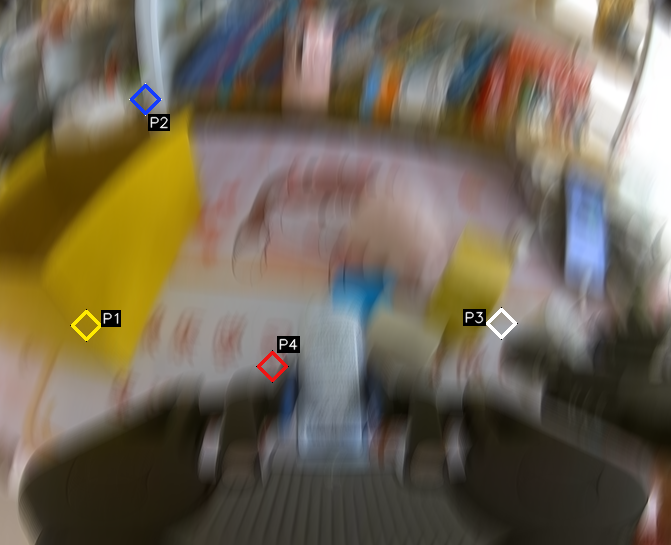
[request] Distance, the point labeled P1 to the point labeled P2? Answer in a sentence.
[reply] I get 606 mm.
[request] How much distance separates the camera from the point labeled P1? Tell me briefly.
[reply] About 161 mm.
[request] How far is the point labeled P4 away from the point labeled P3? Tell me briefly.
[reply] Approximately 214 mm.
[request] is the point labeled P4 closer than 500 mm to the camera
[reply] Yes.
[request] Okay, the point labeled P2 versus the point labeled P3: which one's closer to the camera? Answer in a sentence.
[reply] It looks like the point labeled P3 is nearer.
